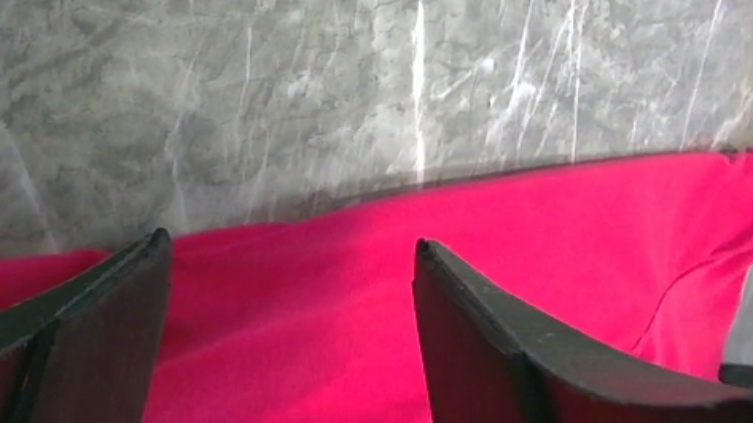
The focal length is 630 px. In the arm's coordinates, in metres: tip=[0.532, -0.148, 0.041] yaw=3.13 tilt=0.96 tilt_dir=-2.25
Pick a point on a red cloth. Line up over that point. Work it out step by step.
Red cloth: pixel (331, 331)
Where the gripper would land: (233, 229)
Offset right in the picture: about 0.036 m
Offset up in the picture: about -0.040 m
Picture right, in the arm's axes = (cos(yaw), sin(yaw)) = (cos(3.13), sin(3.13)) = (-1.000, 0.012)
Picture up, in the arm's axes = (-sin(yaw), cos(yaw)) = (-0.012, -1.000)
Move = offset right * picture right + offset up * picture up = 0.036 * (-1.000, 0.012) + (-0.040) * (-0.012, -1.000) = (-0.036, 0.040) m
New position = tip + move = (0.532, -0.148) + (-0.036, 0.040) = (0.496, -0.108) m
Length of the move = sqrt((-0.036)^2 + 0.040^2) = 0.054 m
Lined up already (within 0.02 m)? 0.054 >= 0.02, so no
